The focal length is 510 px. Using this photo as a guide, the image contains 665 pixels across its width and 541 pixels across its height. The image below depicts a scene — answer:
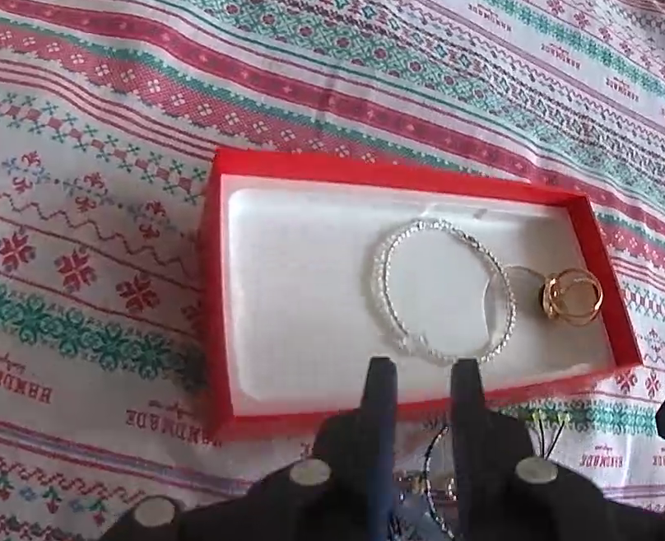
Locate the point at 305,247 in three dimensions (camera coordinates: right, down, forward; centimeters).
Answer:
(-1.0, -0.8, 18.4)

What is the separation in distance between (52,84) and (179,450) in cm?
16.4

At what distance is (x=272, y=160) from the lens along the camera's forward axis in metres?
0.18

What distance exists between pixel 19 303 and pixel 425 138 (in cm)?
21.6

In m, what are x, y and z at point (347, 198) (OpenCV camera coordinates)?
(0.006, -0.027, 0.194)

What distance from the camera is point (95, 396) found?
0.564ft

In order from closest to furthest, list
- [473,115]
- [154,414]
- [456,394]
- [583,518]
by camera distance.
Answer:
1. [583,518]
2. [456,394]
3. [154,414]
4. [473,115]

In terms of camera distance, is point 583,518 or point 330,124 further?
point 330,124

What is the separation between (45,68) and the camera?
0.636ft

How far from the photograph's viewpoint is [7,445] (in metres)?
0.15

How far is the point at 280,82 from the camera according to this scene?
250 millimetres

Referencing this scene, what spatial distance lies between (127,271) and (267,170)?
2.76 inches

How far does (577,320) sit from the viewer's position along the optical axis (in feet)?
0.68

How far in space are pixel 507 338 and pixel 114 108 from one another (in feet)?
0.66

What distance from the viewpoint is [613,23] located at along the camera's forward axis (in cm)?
37.2

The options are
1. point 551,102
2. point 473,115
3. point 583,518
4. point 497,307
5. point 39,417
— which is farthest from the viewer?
point 551,102

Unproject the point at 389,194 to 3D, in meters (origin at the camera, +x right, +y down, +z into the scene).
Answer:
(0.023, -0.030, 0.200)

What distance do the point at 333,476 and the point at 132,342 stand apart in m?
0.13

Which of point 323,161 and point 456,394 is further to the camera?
point 323,161

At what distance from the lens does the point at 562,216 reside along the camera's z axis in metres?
0.23

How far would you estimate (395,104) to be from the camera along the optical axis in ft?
0.87

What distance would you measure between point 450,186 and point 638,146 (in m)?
0.26

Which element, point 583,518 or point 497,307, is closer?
point 583,518
